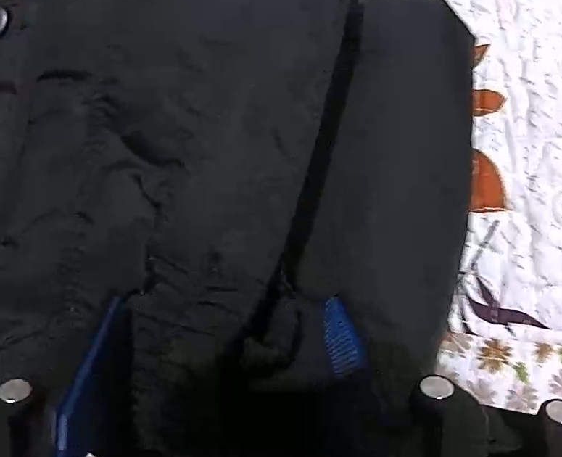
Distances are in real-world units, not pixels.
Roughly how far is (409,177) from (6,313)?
156 mm

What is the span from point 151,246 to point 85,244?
30 millimetres

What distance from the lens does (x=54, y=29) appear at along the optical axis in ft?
0.546

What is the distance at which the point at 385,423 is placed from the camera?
7.8 cm

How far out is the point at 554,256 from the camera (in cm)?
15.5

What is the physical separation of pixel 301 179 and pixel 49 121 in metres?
0.110

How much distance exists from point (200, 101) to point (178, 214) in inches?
1.59

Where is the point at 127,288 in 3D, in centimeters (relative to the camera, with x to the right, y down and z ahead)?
(-4.9, 2.0, 13.8)

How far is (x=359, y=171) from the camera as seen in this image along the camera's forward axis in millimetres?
149

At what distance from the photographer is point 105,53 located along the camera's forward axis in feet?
0.522

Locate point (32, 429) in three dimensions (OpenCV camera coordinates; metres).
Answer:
(-0.042, 0.036, 0.063)

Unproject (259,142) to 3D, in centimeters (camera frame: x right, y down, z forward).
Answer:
(-0.6, -2.6, 13.3)

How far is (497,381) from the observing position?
0.484ft

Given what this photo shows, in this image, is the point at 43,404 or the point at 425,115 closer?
the point at 43,404

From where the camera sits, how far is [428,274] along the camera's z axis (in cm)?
14.2

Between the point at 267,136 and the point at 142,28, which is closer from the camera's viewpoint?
the point at 267,136

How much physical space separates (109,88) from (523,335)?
18.6 cm

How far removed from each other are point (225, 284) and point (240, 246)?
1.2 cm

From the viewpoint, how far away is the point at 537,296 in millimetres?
153

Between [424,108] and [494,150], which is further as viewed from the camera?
[494,150]

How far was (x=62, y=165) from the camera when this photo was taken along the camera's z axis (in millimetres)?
158

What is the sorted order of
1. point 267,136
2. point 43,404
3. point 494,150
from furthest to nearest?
point 494,150 > point 267,136 > point 43,404

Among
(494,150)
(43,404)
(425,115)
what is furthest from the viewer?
(494,150)
